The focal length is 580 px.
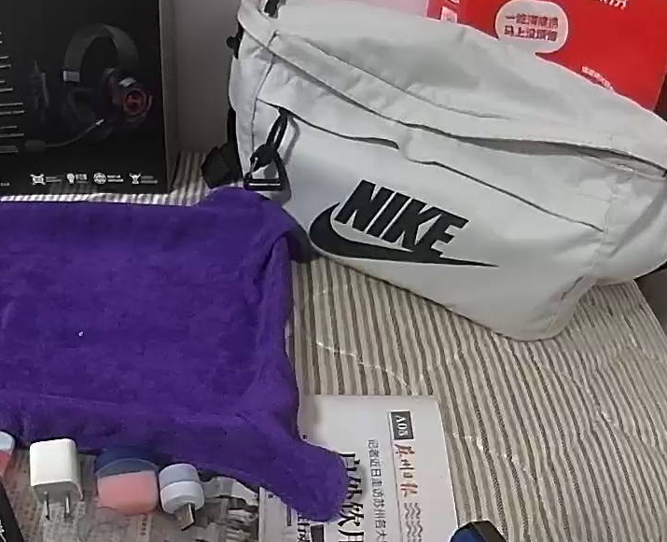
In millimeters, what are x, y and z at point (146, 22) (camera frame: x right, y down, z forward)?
(-142, -211, 429)

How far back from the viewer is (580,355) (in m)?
0.446

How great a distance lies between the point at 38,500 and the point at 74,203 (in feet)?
0.854

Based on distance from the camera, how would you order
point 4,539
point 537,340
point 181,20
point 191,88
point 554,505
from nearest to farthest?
1. point 4,539
2. point 554,505
3. point 537,340
4. point 181,20
5. point 191,88

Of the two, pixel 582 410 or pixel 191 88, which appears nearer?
pixel 582 410

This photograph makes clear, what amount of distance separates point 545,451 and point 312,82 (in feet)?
1.023

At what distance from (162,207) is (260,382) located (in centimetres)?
19.7

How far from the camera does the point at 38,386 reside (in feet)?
1.097

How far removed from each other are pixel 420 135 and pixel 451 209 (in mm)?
61

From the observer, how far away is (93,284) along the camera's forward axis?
1.366 feet

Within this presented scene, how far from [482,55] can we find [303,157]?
163 mm

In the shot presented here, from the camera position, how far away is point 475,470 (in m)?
0.343

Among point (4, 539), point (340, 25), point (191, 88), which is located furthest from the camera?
point (191, 88)

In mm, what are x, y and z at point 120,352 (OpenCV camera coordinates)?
(-144, 54, 368)

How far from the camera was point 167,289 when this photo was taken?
1.388 ft

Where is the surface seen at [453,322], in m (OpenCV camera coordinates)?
(0.097, 0.038, 0.451)

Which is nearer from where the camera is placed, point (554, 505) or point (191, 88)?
point (554, 505)

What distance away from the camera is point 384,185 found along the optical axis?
0.411 meters

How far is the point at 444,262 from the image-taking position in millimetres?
422

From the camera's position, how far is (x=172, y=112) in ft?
1.741

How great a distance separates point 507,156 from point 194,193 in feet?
0.982

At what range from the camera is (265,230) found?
1.458 feet
